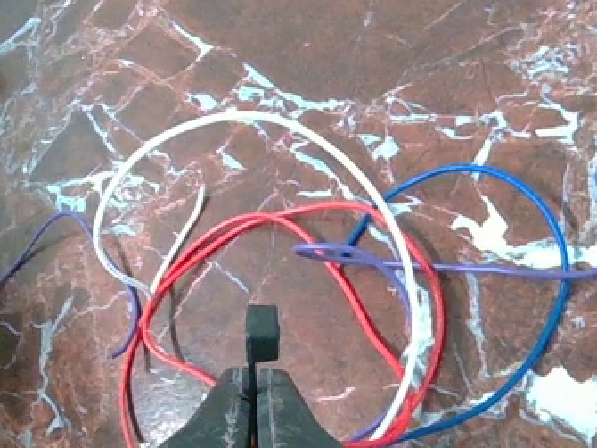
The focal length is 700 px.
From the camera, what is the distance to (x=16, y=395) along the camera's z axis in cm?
24.3

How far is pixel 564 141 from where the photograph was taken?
0.201m

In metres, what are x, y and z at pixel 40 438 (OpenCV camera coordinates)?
(-0.088, 0.073, 0.228)

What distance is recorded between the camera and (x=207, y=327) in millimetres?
221

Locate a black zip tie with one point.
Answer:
[261,331]

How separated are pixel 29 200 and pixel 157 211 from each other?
0.241 feet

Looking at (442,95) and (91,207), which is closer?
(442,95)

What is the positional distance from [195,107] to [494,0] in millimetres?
114

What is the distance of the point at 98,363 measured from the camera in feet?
0.767

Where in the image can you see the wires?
(284,216)

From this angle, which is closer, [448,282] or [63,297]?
[448,282]

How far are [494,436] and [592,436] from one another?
0.86 inches

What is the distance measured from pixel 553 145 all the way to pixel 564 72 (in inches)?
1.00

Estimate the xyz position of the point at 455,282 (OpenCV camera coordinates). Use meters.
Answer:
(0.043, 0.016, 0.193)

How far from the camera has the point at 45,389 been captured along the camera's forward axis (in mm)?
238

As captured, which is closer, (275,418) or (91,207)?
(275,418)

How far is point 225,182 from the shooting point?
25.0cm

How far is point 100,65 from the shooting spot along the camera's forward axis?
319 mm

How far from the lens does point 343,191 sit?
0.225 meters
